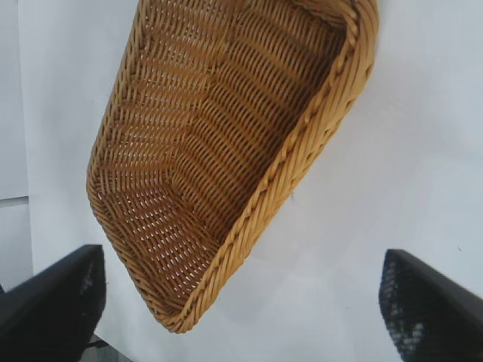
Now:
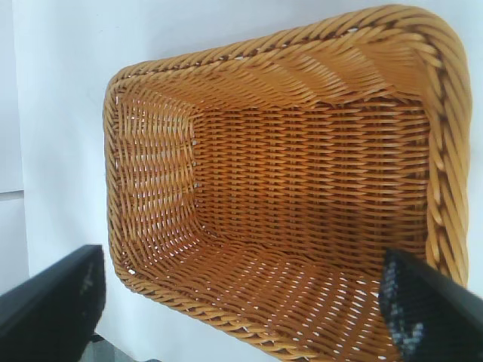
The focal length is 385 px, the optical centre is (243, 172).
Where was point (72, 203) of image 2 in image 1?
[75, 209]
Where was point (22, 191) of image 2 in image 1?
[26, 197]
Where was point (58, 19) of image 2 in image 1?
[60, 27]
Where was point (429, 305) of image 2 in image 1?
on the gripper
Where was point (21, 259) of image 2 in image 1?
[25, 266]
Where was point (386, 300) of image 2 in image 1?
on the gripper
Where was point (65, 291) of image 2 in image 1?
on the gripper
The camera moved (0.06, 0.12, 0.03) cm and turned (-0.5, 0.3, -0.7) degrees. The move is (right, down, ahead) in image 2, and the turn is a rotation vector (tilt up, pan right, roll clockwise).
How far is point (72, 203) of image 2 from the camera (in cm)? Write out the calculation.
Match in image 1: (75, 209)
Lens distortion: small
Corrected for the turn = (75, 209) rotated by (0.5, -0.3, 0.7) degrees = (72, 204)
Disparity in y = 204 - 203 = 1 px, too small to triangulate
Estimated depth ≈ 54.9 cm
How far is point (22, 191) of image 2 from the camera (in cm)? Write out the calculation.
Match in image 1: (26, 197)
Lens distortion: small
Corrected for the turn = (26, 197) rotated by (0.5, -0.3, 0.7) degrees = (23, 191)
Disparity in x = 23 - 22 = 1 px, too small to triangulate
Estimated depth ≈ 69.3 cm
